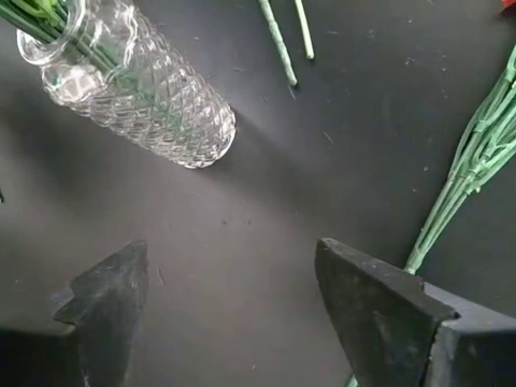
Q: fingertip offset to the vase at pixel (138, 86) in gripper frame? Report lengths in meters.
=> 0.039 left, 0.046 up and 0.056 forward
